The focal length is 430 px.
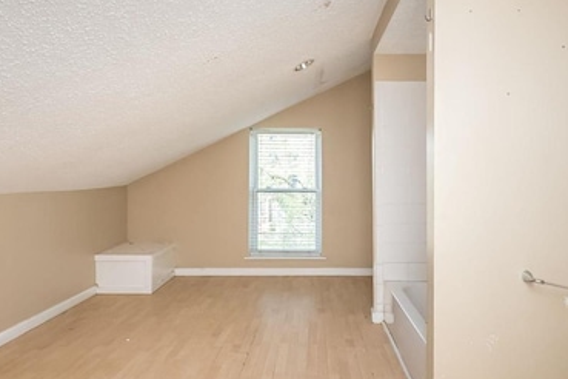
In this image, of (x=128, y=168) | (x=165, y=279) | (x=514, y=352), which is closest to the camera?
(x=514, y=352)

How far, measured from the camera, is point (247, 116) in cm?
421

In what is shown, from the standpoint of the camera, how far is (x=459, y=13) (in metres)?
1.70

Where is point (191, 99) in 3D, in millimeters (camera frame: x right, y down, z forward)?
(-614, -590, 2783)

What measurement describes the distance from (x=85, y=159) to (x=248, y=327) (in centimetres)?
172

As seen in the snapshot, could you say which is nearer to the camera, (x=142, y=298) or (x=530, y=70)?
(x=530, y=70)

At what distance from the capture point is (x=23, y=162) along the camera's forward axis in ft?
7.86

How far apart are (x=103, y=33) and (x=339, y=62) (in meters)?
2.45

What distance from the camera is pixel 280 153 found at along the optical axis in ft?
16.6

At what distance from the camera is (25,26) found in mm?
1342

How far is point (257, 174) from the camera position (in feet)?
16.6

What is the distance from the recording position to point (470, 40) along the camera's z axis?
1.71 metres

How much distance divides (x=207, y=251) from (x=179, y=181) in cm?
90

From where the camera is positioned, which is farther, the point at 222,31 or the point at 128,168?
the point at 128,168

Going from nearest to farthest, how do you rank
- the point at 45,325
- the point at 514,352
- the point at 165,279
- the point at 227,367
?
the point at 514,352 → the point at 227,367 → the point at 45,325 → the point at 165,279

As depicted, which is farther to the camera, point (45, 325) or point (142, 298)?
point (142, 298)

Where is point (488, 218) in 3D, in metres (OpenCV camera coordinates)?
(0.80, 0.11, 1.72)

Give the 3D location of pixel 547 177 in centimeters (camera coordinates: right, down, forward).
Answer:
(103, -4, 173)

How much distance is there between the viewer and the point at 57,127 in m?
2.14

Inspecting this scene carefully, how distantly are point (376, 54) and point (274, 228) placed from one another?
2.47m

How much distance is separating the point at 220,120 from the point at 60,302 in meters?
2.07

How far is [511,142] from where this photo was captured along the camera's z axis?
1725 mm

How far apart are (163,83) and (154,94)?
12 cm
